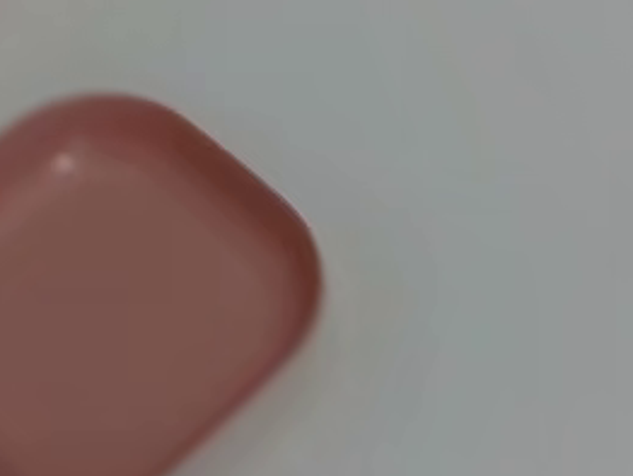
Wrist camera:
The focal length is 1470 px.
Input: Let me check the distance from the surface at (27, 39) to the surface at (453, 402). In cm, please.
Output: 21.6
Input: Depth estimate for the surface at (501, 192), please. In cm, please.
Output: 52.9
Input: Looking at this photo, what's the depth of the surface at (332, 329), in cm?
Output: 49.5
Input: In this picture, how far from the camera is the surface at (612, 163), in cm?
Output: 53.7
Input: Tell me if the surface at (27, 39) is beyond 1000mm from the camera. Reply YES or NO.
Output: NO
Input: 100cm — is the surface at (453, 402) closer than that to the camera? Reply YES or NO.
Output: YES
